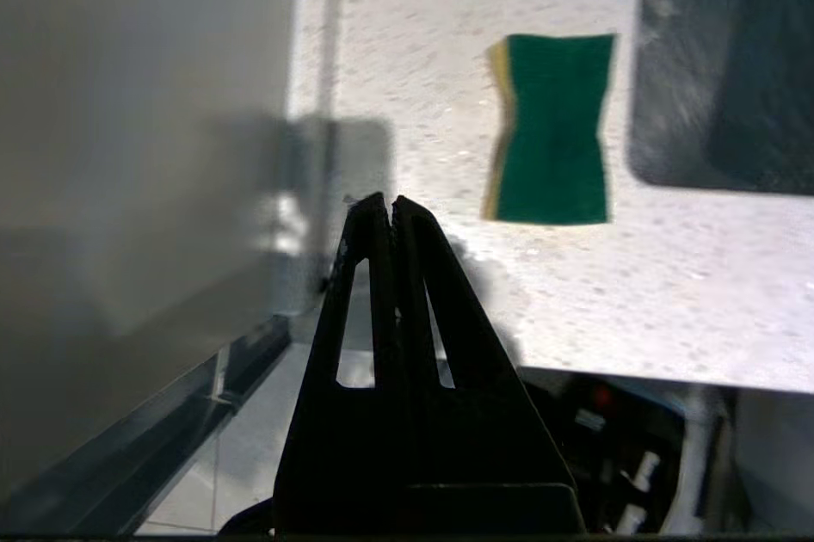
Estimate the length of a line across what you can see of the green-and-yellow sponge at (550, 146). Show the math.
Physical size: about 9.4 cm
Edge pixels: (548, 224), (553, 37)
Size in pixels = sqrt((553 - 548)^2 + (224 - 37)^2) = 187 px
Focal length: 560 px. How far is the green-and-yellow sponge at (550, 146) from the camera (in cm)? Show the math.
Depth = focal length * physical size / size in pixels = 560 * 9.4 / 187 = 28.1 cm
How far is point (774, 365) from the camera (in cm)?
27.5
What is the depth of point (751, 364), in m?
0.276
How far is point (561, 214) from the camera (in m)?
0.284
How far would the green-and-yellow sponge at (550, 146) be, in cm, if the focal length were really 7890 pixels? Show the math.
Depth = focal length * physical size / size in pixels = 7890 * 9.4 / 187 = 396.6 cm
